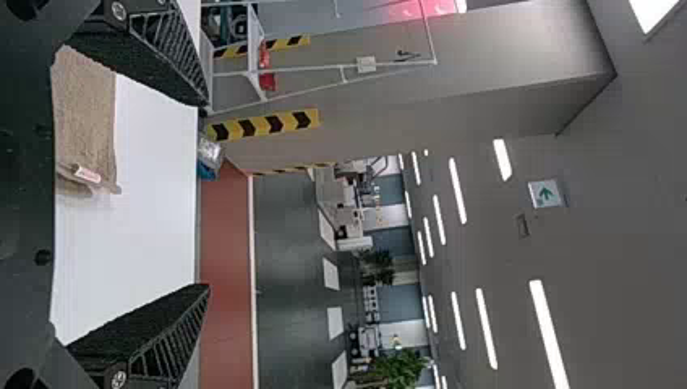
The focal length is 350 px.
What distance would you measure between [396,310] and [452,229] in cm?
749.8

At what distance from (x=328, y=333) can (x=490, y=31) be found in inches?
210.51

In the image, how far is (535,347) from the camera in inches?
157.23

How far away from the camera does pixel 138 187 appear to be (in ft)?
1.413

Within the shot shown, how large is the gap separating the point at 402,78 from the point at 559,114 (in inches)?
49.64

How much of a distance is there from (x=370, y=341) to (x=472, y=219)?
466.4 centimetres

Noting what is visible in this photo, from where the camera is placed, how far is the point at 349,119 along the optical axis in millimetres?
2369

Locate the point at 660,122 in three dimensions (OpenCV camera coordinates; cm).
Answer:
(169.5, -38.5, 189.8)

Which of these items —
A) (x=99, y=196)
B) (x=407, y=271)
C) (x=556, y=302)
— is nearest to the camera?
(x=99, y=196)

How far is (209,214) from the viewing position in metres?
2.455

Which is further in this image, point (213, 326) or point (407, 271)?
point (407, 271)

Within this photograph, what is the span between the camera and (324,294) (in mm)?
6335

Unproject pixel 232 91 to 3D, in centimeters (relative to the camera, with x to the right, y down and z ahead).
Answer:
(-80.9, -70.6, 244.0)

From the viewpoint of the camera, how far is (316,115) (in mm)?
2346

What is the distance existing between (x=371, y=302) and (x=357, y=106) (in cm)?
1281.7

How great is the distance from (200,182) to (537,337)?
388.3 cm

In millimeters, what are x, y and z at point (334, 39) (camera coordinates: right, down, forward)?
(-102, -1098, 2513)

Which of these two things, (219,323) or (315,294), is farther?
(315,294)

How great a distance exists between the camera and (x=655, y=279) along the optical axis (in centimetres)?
208.4

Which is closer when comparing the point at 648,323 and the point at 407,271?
the point at 648,323

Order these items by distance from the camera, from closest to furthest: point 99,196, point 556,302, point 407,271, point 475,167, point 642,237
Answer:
point 99,196, point 642,237, point 556,302, point 475,167, point 407,271

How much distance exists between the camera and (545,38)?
2.305 m

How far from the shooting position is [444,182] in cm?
790.9
